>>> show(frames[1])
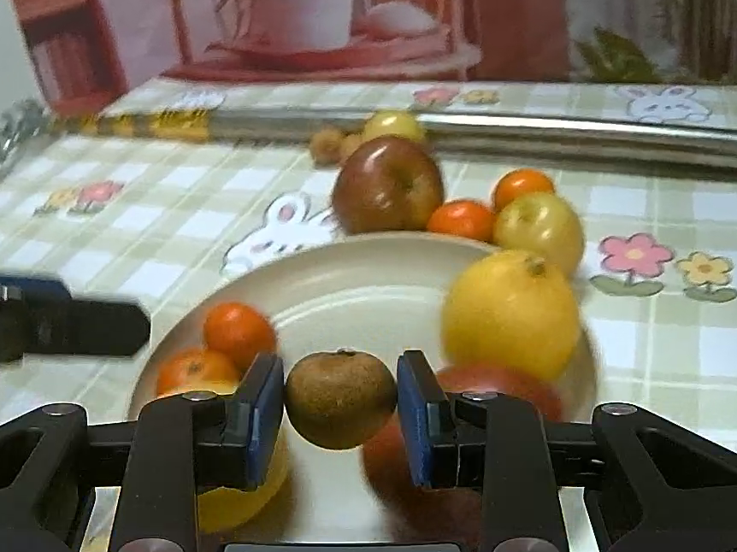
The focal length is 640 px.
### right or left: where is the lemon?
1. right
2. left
1. right

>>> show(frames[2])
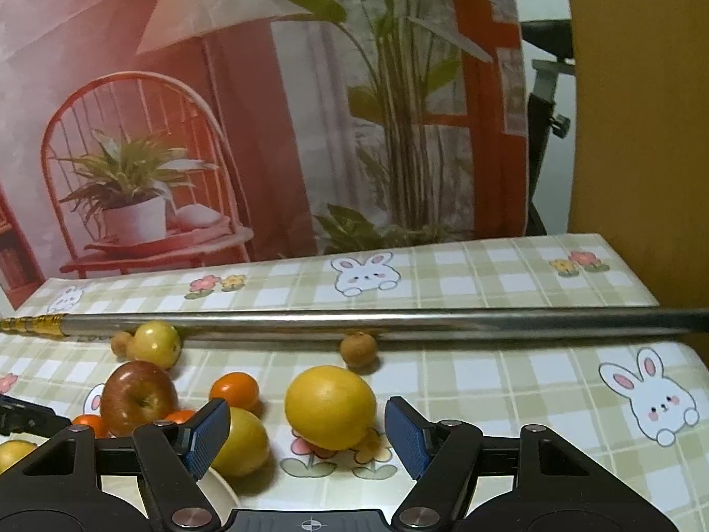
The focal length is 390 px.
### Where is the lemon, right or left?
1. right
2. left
2. left

